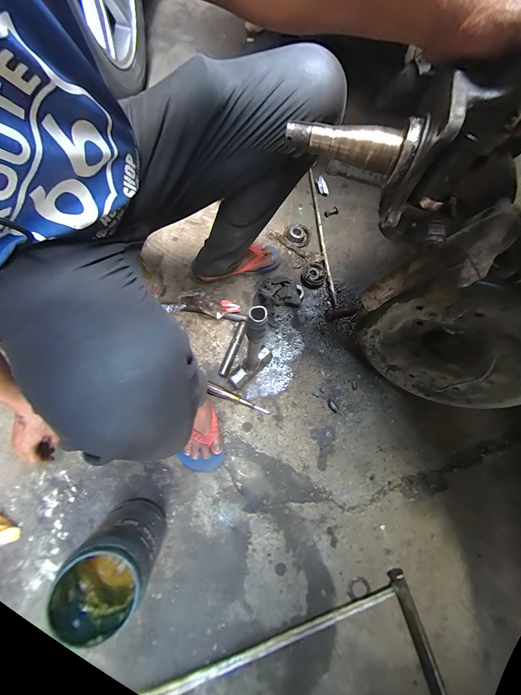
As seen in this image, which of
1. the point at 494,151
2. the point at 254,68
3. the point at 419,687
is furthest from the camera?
the point at 419,687

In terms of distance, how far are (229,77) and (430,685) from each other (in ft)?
3.65

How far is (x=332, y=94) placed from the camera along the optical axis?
1.145 feet

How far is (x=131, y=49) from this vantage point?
2.884ft

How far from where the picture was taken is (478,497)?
1.935ft

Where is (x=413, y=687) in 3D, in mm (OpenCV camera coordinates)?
(297, 658, 473)

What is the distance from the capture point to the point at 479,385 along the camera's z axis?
51.3 centimetres

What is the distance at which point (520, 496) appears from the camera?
0.59 m

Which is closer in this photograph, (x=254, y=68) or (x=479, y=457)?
(x=254, y=68)

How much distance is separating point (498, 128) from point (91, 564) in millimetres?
889

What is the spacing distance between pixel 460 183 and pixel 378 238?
1.764 ft

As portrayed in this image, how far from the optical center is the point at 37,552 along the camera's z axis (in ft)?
1.76

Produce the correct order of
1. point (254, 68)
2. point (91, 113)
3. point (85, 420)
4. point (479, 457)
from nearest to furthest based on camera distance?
point (85, 420)
point (91, 113)
point (254, 68)
point (479, 457)

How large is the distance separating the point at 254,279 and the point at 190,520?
2.123 feet

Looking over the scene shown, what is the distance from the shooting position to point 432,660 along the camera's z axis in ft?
1.58

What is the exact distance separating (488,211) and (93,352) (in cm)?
46.5

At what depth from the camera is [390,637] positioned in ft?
1.64

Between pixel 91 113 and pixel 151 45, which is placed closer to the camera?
pixel 91 113

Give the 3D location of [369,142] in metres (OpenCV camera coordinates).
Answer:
(0.126, -0.237, 0.282)

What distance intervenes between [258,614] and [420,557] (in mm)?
372

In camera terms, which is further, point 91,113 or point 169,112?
point 169,112

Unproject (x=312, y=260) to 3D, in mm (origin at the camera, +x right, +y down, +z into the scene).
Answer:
(158, -266, 748)

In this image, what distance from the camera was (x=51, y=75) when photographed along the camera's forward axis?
183mm
